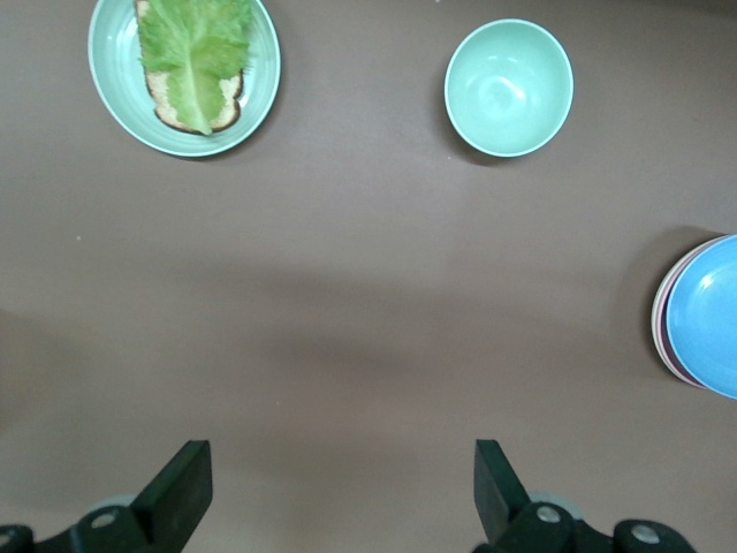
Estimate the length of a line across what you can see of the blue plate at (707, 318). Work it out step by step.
Actual span ≈ 15.9 cm
Edge pixels: (701, 254), (701, 383)
Span in pixels = 383 − 254 = 129 px
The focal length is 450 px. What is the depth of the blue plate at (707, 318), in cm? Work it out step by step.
Distance = focal length × actual span / span in pixels = 450 × 15.9 / 129 = 55.5 cm
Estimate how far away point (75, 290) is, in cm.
53.7
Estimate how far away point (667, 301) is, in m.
0.536
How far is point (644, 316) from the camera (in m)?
0.563
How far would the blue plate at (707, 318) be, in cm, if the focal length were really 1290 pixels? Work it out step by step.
Distance = focal length × actual span / span in pixels = 1290 × 15.9 / 129 = 159.0 cm
